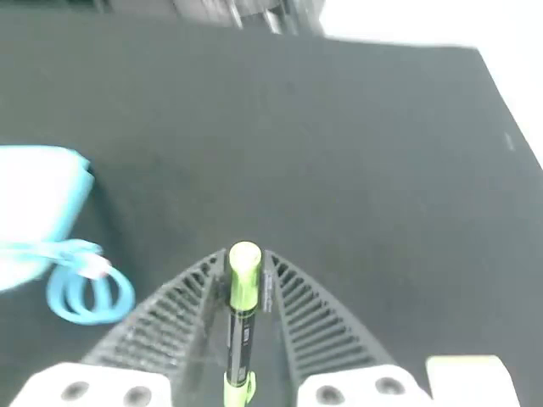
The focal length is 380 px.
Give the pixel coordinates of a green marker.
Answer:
[241, 305]

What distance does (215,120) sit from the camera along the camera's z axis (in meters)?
0.415

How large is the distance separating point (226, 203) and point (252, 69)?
7.09 inches

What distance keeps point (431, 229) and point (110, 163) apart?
1.078 feet

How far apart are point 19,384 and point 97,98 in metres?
0.270

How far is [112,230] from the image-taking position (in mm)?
344

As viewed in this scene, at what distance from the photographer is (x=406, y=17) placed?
0.959 metres

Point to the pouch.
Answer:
(37, 203)

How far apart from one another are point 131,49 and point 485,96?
447mm

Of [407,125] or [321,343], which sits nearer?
[321,343]

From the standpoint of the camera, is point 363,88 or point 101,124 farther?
point 363,88

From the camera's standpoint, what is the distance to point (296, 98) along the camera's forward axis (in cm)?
44.8

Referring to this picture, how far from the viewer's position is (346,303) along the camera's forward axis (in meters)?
0.349

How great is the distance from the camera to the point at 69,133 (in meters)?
0.380

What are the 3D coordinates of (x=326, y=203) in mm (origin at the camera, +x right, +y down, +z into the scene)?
(61, 5, 392)

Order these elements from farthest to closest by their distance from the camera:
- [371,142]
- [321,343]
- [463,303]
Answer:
[371,142]
[463,303]
[321,343]

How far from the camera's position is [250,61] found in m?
0.463

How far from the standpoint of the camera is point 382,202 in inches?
15.91

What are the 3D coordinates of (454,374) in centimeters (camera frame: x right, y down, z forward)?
(15.8, 14.8, 32.5)
